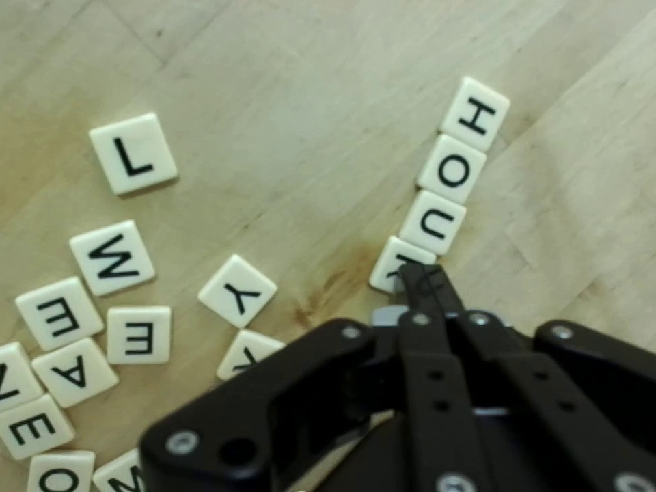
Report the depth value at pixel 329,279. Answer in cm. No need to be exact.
It's roughly 17 cm from the lens.

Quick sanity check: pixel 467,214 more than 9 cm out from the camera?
yes

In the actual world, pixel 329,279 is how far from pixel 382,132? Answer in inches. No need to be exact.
About 2 in.

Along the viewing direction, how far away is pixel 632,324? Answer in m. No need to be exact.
I'd estimate 0.21 m.

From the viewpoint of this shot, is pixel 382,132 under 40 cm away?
yes

